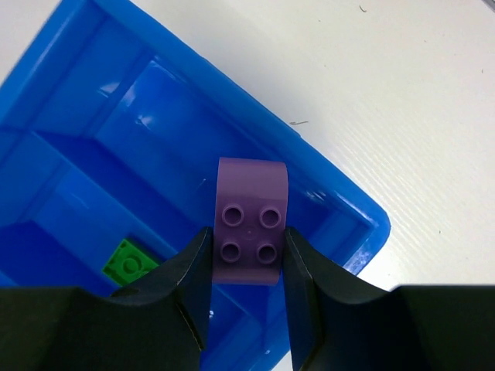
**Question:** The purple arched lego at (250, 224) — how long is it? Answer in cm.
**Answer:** 5.8 centimeters

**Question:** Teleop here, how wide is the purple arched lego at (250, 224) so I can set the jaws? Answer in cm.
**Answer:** 3.1 centimeters

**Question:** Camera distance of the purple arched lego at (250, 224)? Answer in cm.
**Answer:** 13.6 centimeters

